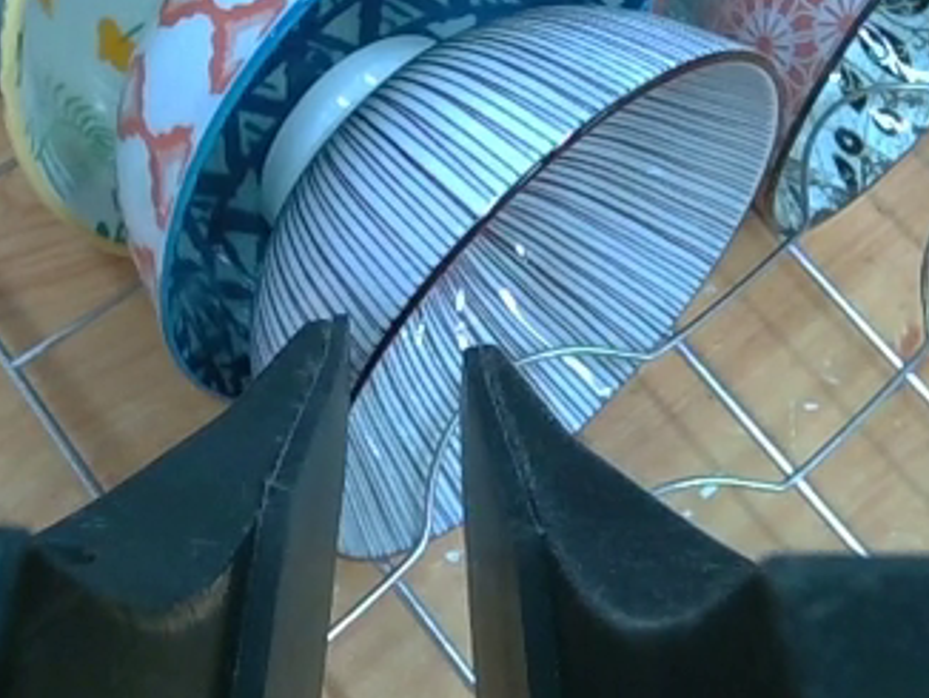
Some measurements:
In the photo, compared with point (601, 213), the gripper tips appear lower.
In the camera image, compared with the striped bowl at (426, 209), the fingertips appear lower.
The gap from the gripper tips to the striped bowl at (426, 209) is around 2cm.
